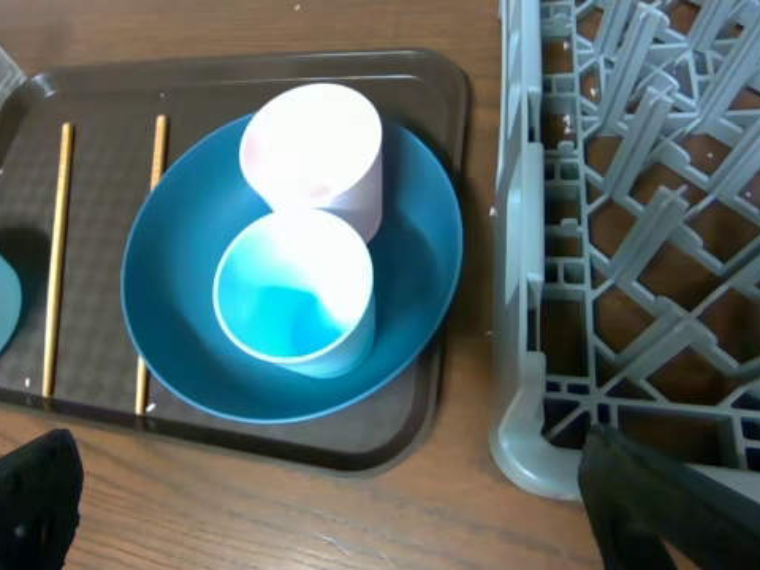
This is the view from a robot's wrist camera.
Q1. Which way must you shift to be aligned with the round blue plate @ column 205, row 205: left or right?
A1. left

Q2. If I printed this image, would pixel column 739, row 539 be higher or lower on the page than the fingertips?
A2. lower

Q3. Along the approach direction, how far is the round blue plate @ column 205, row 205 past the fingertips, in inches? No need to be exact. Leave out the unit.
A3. 10

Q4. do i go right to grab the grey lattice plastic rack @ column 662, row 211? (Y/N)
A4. Y

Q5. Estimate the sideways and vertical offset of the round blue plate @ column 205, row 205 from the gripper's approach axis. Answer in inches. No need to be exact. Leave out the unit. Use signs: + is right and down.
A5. -3, 1

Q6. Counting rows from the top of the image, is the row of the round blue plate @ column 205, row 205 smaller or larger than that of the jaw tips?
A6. smaller

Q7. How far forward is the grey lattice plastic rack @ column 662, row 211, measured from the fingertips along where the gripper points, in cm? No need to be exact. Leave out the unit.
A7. 15

